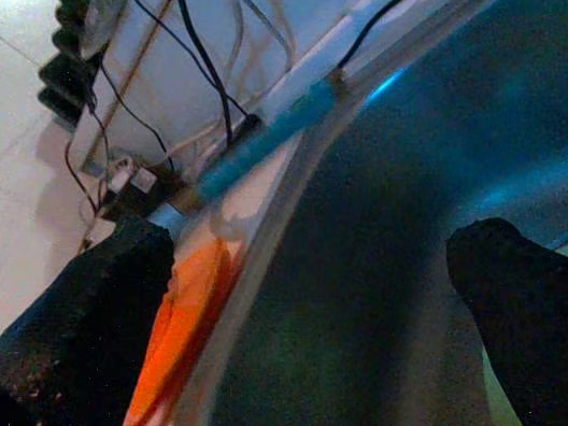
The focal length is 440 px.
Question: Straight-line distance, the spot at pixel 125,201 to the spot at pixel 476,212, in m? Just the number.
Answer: 0.563

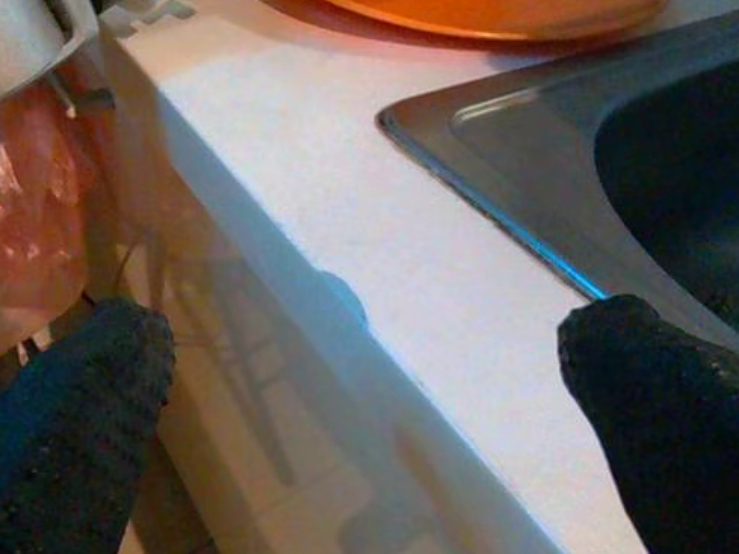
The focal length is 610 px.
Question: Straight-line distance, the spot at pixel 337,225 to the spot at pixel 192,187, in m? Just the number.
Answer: 0.086

